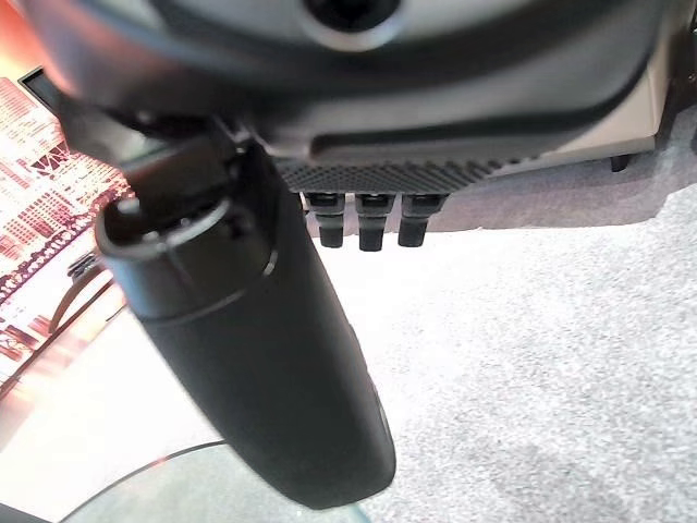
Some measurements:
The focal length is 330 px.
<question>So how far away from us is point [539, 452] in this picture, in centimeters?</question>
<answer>About 44.7 cm.</answer>
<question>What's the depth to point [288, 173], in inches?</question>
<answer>The depth is 3.2 in.</answer>
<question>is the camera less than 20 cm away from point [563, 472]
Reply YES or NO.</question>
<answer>NO.</answer>
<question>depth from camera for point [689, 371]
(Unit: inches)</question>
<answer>The depth is 15.8 in.</answer>
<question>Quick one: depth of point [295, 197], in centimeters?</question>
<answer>7.2 cm, roughly.</answer>
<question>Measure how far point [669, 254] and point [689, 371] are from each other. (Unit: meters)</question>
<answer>Roughly 0.195 m in a straight line.</answer>
